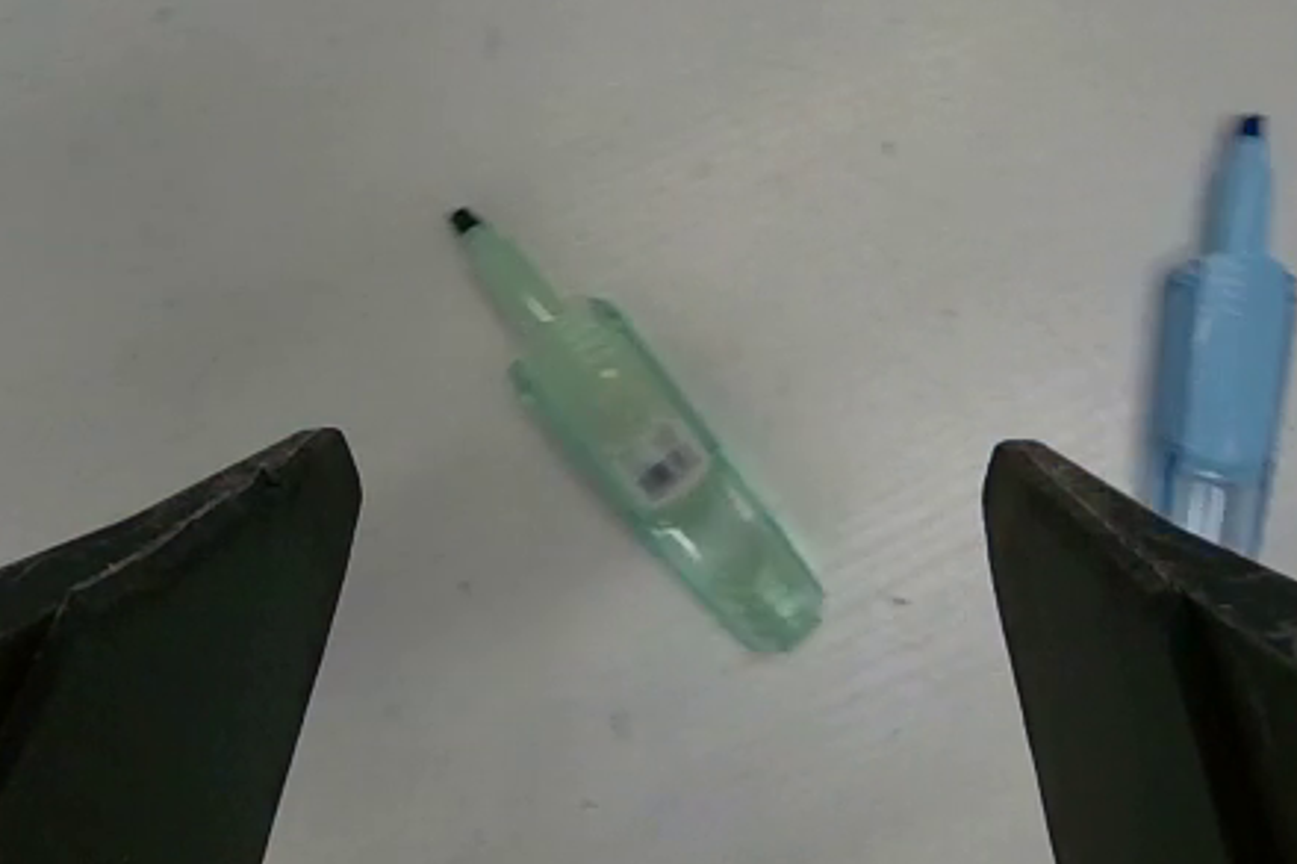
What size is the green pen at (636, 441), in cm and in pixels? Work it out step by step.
Real span ≈ 11.5 cm
Edges: (460, 211), (791, 645)
Span in the image = √((791 − 460)² + (645 − 211)²) = 546 px
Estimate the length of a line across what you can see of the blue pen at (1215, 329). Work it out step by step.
Real span ≈ 2.6 cm
Edges: (1164, 322), (1289, 341)
Span in the image = √((1289 − 1164)² + (341 − 322)²) = 126 px
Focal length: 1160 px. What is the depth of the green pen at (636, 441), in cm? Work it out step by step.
Depth = focal length × real span ÷ span in the image = 1160 × 11.5 ÷ 546 = 24.4 cm
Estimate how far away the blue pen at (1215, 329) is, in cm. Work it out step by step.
Depth = focal length × real span ÷ span in the image = 1160 × 2.6 ÷ 126 = 23.9 cm
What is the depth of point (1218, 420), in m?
0.245
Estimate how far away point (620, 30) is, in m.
0.251
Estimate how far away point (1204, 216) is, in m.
0.258
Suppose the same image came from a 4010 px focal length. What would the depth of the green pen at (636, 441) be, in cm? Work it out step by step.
Depth = focal length × real span ÷ span in the image = 4010 × 11.5 ÷ 546 = 84.5 cm
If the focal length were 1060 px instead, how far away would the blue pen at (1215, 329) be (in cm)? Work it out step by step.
Depth = focal length × real span ÷ span in the image = 1060 × 2.6 ÷ 126 = 21.9 cm
